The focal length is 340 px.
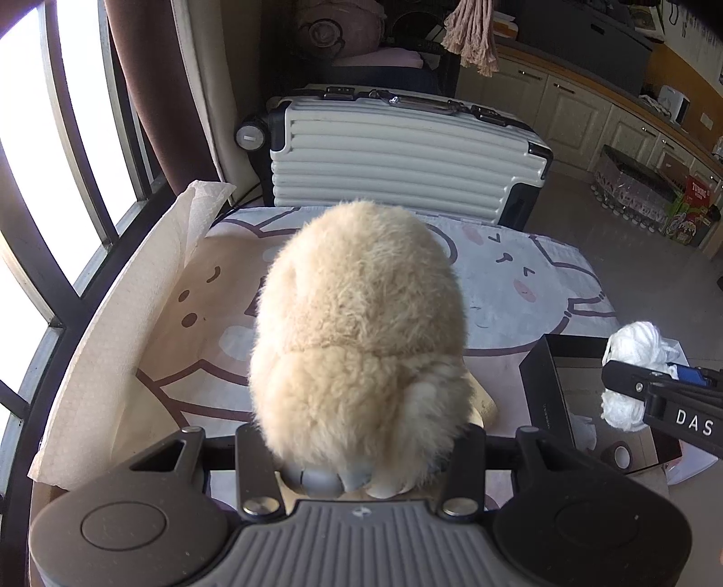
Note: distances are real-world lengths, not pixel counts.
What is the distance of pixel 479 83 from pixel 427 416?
56.33 inches

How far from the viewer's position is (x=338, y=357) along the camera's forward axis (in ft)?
0.30

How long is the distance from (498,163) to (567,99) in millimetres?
1057

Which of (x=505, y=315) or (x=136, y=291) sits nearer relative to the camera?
(x=136, y=291)

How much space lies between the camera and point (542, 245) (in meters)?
0.57

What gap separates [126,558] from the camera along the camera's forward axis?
1.52 inches

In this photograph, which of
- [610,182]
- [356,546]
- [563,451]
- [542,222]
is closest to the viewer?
[356,546]

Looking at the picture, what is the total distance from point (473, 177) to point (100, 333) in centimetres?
58.4

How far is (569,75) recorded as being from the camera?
87.9 cm

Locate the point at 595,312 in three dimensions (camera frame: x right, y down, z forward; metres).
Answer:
(0.406, -0.030, 0.481)

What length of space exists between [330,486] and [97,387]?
0.29m

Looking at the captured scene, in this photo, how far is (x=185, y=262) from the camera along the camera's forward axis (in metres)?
0.49

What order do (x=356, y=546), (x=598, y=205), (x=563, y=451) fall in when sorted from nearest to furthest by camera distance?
(x=356, y=546), (x=563, y=451), (x=598, y=205)

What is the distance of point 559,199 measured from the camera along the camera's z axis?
3.645ft

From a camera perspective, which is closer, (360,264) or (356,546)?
(356,546)

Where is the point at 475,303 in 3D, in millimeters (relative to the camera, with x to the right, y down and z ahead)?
(165, -38, 466)

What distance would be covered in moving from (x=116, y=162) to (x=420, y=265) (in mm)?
609

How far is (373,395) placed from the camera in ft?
0.29

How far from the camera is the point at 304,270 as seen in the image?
3.91 inches

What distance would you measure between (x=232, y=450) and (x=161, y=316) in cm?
42.6

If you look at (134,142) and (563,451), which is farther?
(134,142)

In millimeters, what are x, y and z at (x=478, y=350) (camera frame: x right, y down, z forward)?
(151, 26, 417)

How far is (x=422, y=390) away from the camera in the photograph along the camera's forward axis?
3.64 inches
